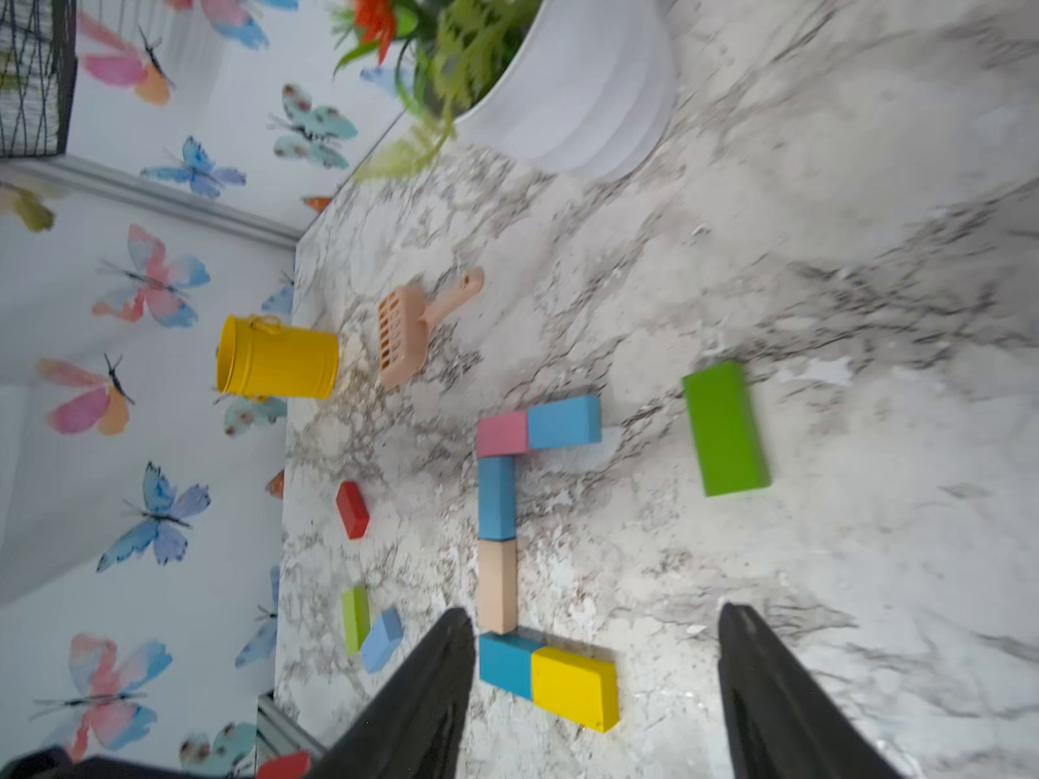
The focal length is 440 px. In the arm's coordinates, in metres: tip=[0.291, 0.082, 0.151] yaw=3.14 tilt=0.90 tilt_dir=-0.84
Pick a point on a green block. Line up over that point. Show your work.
Green block: at (719, 404)
Going straight down, the gripper lands at: (790, 542)
Gap right in the image ~ -0.026 m
Gap up in the image ~ 0.062 m
Image right, in the arm's axes = (cos(yaw), sin(yaw)) = (cos(3.14), sin(3.14)) = (-1.000, 0.002)
Image up, in the arm's axes = (-sin(yaw), cos(yaw)) = (-0.002, -1.000)
Move = gap right * image right + gap up * image up = -0.026 * (-1.000, 0.002) + 0.062 * (-0.002, -1.000) = (0.026, -0.062) m
New position = tip + move = (0.291, 0.082) + (0.026, -0.062) = (0.317, 0.020) m
Distance to move = sqrt(0.026**2 + (-0.062)**2) = 0.067 m
Already lined up (within 0.02 m)? 0.067 >= 0.02, so no
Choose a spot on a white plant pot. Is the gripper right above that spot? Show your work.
White plant pot: at (576, 109)
Going straight down, the gripper lands at: (790, 542)
Gap right in the image ~ -0.067 m
Gap up in the image ~ 0.198 m
Image right, in the arm's axes = (cos(yaw), sin(yaw)) = (cos(3.14), sin(3.14)) = (-1.000, 0.002)
Image up, in the arm's axes = (-sin(yaw), cos(yaw)) = (-0.002, -1.000)
Move = gap right * image right + gap up * image up = -0.067 * (-1.000, 0.002) + 0.198 * (-0.002, -1.000) = (0.067, -0.198) m
New position = tip + move = (0.291, 0.082) + (0.067, -0.198) = (0.358, -0.116) m
Distance to move = sqrt(0.067**2 + (-0.198)**2) = 0.209 m
Lined up (within 0.02 m)? 0.209 >= 0.02, so no
